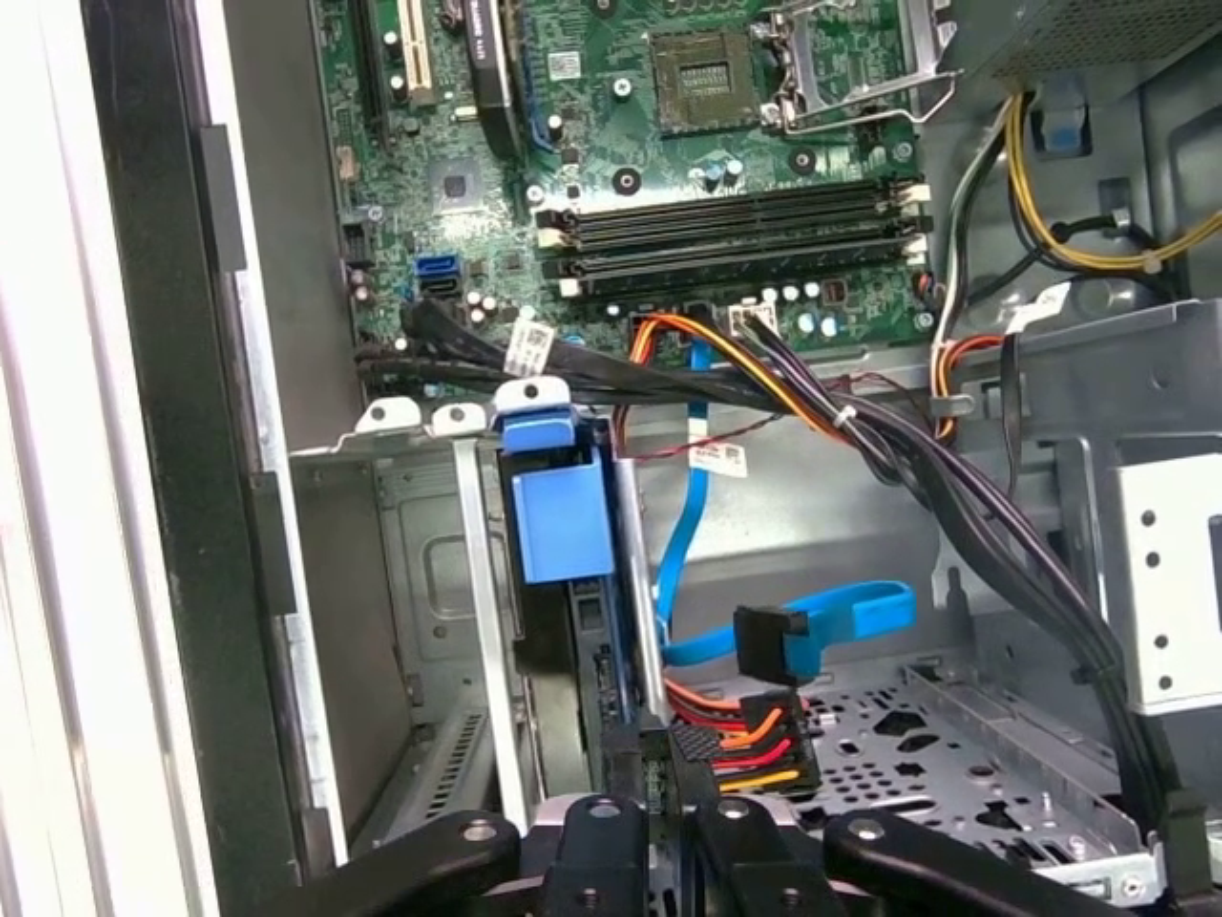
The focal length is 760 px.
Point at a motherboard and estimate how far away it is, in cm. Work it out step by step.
Location: (583, 167)
Edge pixels: (337, 176), (919, 176)
Size in pixels = 919 - 337 = 582 px
Actual size ~ 24.5 cm
Depth = focal length * actual size / size in pixels = 760 * 24.5 / 582 = 32.0 cm
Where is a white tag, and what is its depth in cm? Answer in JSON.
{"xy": [715, 457], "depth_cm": 27.9}
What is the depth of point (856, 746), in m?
0.282
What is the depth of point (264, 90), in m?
0.242
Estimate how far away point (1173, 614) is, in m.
0.181
